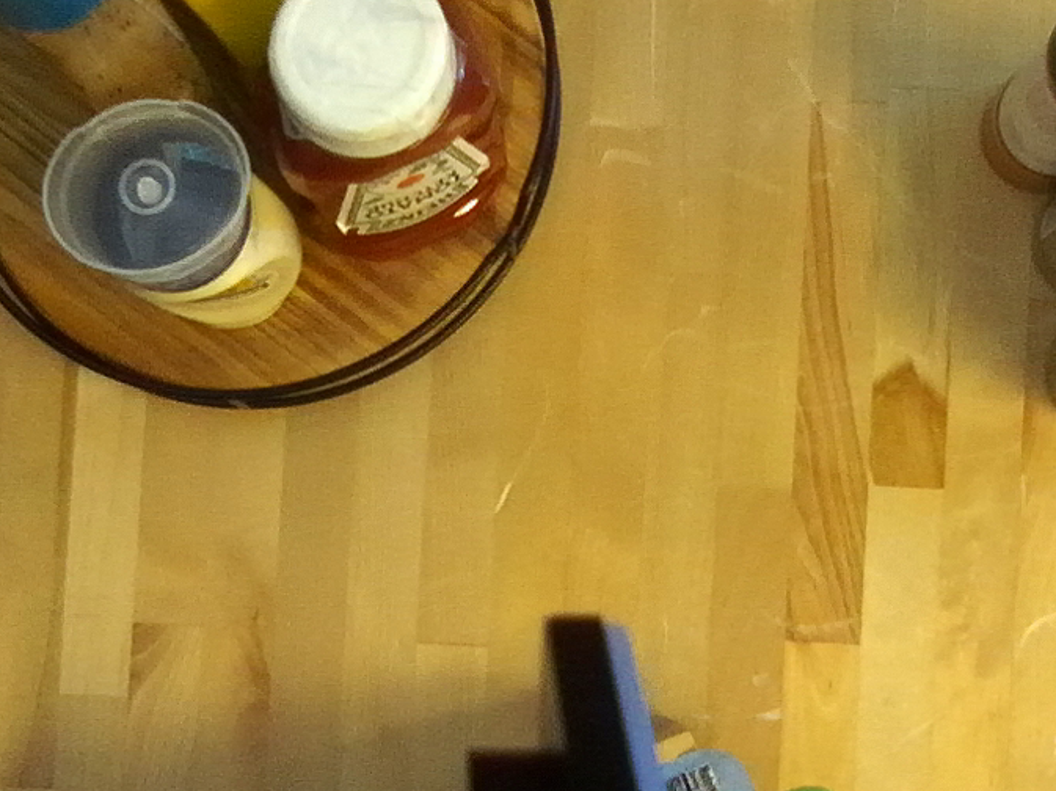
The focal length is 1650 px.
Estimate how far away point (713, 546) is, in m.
0.63
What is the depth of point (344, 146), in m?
0.49
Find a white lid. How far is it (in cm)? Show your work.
Position in the image: (366, 43)
Opposite edges: (277, 87), (449, 30)
Size in the image = sqrt((449 - 277)^2 + (87 - 30)^2) = 181 px
True size: about 5.2 cm
Distance = focal length * true size / size in the image = 1650 * 5.2 / 181 = 47.4 cm
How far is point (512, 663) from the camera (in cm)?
64.0
